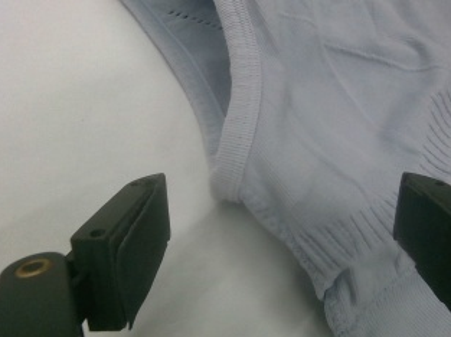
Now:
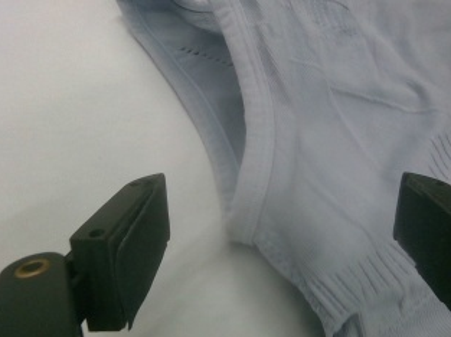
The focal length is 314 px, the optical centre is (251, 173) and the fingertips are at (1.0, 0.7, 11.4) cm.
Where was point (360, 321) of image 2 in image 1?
[352, 278]
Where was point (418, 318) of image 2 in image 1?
[416, 279]
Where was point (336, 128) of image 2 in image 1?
[330, 86]
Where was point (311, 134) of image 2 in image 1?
[303, 91]
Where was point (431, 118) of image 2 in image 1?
[431, 75]
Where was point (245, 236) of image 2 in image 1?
[231, 193]
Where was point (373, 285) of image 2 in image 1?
[367, 240]
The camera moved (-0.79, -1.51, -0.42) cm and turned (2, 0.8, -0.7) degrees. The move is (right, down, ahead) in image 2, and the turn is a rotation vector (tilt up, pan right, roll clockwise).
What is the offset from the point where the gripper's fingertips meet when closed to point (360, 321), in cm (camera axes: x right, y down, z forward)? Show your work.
Same point in image 1: (352, 278)
Lens distortion: small
Corrected for the turn = (352, 278) rotated by (-2, -0.8, 0.7) degrees = (347, 291)
Parallax in y = 291 - 321 = -30 px
Pixels from centre = 291 - 173 = 118 px
Depth = (focal length · move down - pixels from centre · move ahead) / parallax = (314 · (-1.51) - 118 · (-0.42)) / (-30) = (-474.14 - (-49.56)) / (-30) = -424.58 / (-30) = 14.2 cm
Right of the camera ≈ 5.0 cm
Down from the camera ≈ 6.8 cm
From the fingertips = (right, down, depth) - fingertips = (5.0, 6.8, 14.2) - (1.0, 0.7, 11.4) = (4.0, 6.1, 2.8) cm
If I closed now, would that point be between the fingertips? no
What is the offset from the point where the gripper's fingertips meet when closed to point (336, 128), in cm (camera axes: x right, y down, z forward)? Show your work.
Same point in image 1: (330, 86)
Lens distortion: small
Corrected for the turn = (330, 86) rotated by (-2, -0.8, 0.7) degrees = (326, 99)
Parallax in y = 99 - 128 = -29 px
Pixels from centre = 99 - 173 = -74 px
Depth = (focal length · move down - pixels from centre · move ahead) / parallax = (314 · (-1.51) - (-74) · (-0.42)) / (-29) = (-474.14 - 31.08) / (-29) = -505.22 / (-29) = 17.4 cm
Right of the camera = (x - centre x) · depth / focal length = (336 - 251) · 17.4 / 314 = 4.7 cm
Down from the camera = (y - centre y) · depth / focal length = (128 - 173) · 17.4 / 314 = -2.5 cm
From the fingertips = (right, down, depth) - fingertips = (4.7, -2.5, 17.4) - (1.0, 0.7, 11.4) = (3.7, -3.2, 6.0) cm
If I closed now, would that point be between the fingertips? no
